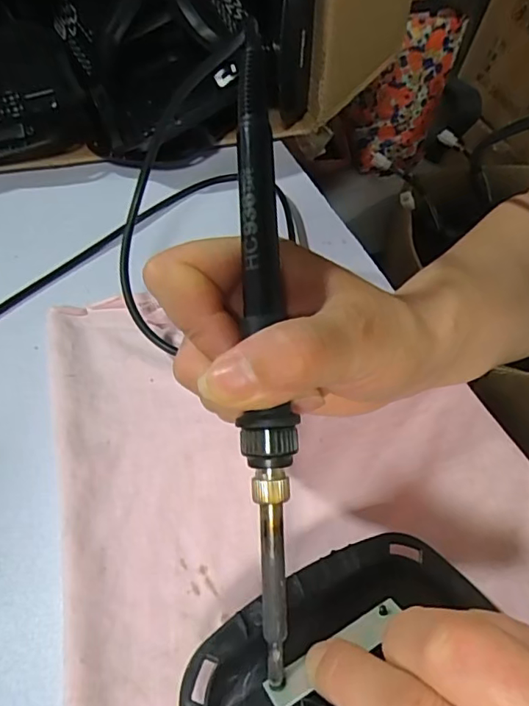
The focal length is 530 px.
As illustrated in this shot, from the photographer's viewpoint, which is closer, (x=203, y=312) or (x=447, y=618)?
(x=447, y=618)

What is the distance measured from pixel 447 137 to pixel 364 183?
0.166 meters

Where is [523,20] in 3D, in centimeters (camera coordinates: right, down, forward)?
(58.0, -74.4, 118.8)

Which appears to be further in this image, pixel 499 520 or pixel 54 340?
pixel 54 340

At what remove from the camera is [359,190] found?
1020 millimetres

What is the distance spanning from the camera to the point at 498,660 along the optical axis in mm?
126

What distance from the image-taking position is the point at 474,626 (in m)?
0.132

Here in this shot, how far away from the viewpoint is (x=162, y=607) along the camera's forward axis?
211 mm

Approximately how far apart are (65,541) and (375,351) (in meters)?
0.150

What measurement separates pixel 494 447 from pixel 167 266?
0.182 m

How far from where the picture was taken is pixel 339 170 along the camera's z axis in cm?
104.4

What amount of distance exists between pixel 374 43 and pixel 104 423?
454mm

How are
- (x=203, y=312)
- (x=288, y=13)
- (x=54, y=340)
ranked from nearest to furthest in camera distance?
(x=203, y=312), (x=54, y=340), (x=288, y=13)

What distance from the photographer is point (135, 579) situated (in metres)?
0.218

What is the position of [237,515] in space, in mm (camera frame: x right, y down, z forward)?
(-12, 72, 236)

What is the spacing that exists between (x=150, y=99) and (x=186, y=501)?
0.370 metres

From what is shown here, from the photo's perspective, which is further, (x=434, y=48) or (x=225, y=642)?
(x=434, y=48)

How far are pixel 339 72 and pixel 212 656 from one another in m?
0.455

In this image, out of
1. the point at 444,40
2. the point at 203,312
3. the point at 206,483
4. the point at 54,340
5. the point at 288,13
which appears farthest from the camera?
the point at 444,40

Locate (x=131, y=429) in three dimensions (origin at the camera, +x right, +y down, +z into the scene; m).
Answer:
(-0.068, 0.039, 0.269)

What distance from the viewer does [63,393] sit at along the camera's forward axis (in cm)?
27.9

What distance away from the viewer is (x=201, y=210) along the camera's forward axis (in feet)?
1.378

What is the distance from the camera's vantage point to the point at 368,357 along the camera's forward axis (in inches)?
7.08
